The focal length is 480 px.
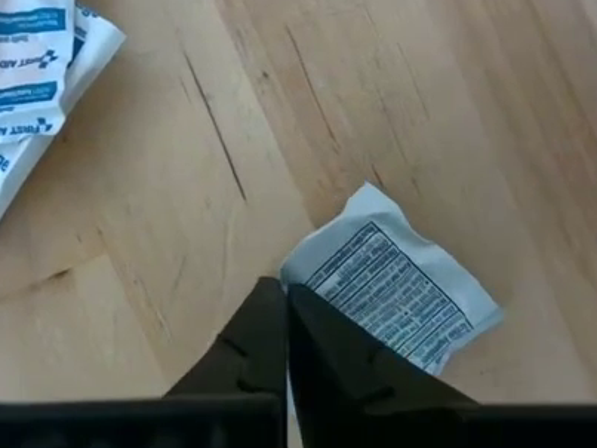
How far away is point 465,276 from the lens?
11.3cm

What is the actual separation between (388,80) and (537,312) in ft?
0.211

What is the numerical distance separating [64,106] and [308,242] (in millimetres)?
59

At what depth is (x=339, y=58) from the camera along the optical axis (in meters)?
0.112

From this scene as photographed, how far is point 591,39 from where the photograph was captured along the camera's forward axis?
0.117 m

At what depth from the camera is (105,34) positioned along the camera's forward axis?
89mm

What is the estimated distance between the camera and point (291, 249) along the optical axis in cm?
11.3

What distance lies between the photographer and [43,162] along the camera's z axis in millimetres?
107

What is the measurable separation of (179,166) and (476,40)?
0.074 metres

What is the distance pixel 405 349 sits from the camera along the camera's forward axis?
114 mm

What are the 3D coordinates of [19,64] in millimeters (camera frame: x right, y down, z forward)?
(-54, -31, 88)

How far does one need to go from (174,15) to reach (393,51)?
0.168 feet

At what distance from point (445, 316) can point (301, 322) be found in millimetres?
43

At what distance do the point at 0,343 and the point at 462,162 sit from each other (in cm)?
11.8

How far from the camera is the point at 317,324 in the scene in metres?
0.084

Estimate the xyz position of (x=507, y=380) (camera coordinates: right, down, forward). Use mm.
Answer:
(49, 37, 119)

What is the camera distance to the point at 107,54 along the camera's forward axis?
3.51 inches

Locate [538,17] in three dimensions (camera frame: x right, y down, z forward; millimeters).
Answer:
(55, -48, 116)
